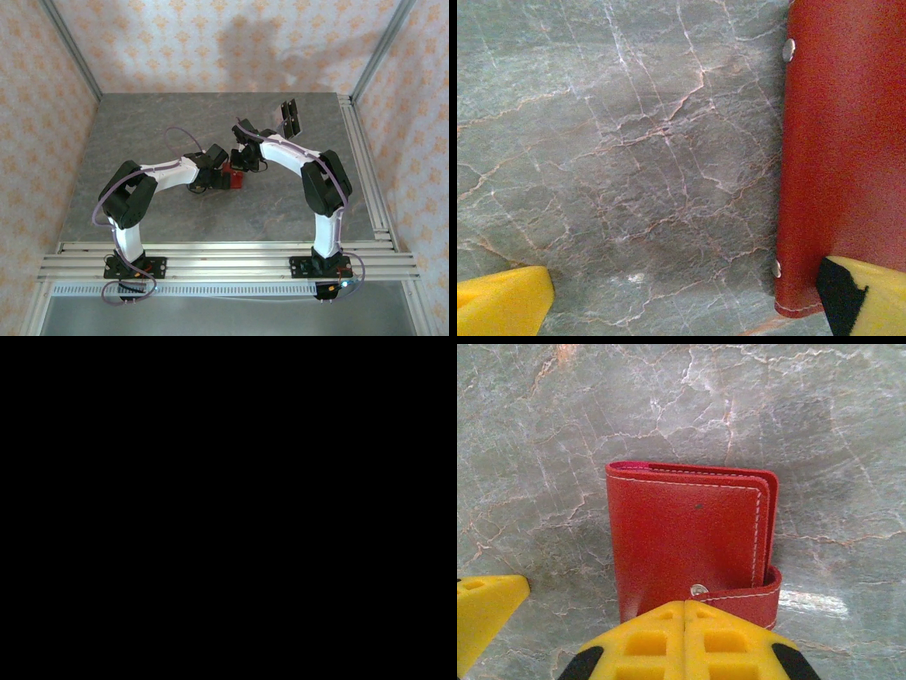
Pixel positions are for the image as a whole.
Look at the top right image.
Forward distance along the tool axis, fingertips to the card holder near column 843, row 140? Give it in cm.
1.2
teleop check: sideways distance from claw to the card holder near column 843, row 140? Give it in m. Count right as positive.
+0.050
